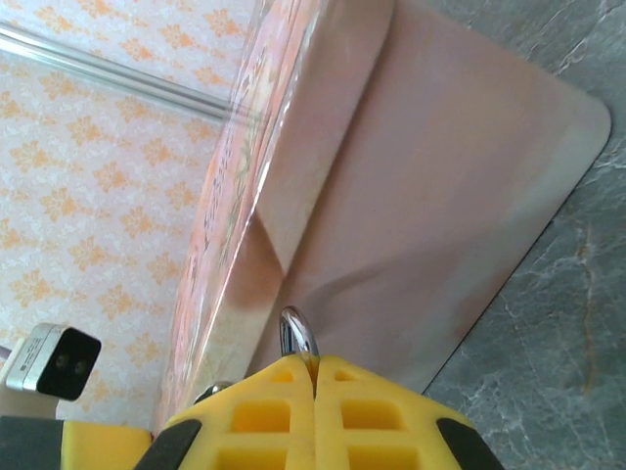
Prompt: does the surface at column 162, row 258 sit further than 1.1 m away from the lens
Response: No

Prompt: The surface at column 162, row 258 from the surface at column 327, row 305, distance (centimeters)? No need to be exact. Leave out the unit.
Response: 65

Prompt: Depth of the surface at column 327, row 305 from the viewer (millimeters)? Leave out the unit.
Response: 113

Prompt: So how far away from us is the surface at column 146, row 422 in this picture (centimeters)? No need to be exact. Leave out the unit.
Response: 63

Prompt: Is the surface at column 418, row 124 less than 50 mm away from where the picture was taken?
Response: No

